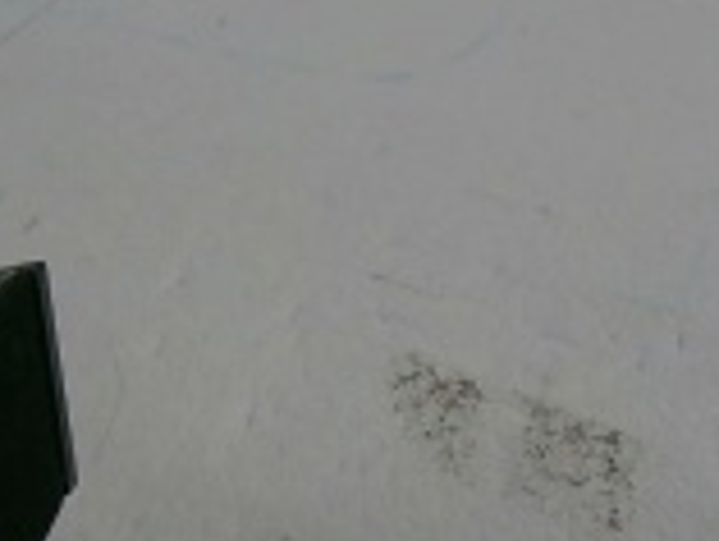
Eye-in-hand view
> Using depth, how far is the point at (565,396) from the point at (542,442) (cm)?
1.2
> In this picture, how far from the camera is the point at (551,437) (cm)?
18.8
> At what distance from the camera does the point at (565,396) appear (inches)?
7.7
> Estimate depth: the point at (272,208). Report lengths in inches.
9.3
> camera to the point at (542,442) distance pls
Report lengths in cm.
18.8
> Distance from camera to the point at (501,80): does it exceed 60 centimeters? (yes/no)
no
